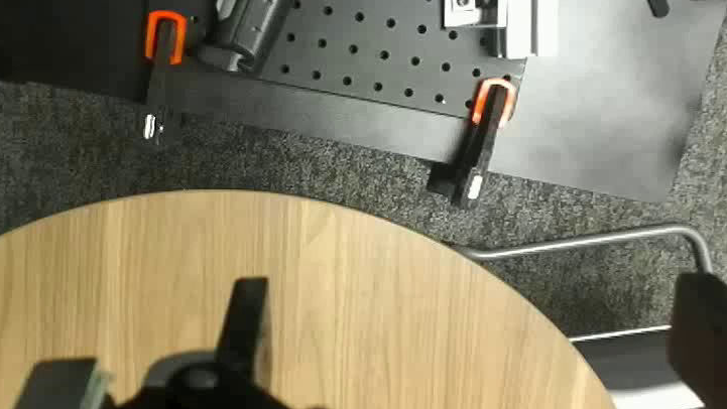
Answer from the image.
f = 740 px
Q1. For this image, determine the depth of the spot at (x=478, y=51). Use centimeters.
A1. 61.1 cm

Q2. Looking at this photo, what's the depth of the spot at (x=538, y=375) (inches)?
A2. 28.7 in

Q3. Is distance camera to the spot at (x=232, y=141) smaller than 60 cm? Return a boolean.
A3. false

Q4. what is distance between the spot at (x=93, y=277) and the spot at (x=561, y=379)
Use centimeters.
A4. 46.1 cm

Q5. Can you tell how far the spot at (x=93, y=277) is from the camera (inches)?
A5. 26.5 in

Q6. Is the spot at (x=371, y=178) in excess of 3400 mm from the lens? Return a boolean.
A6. false

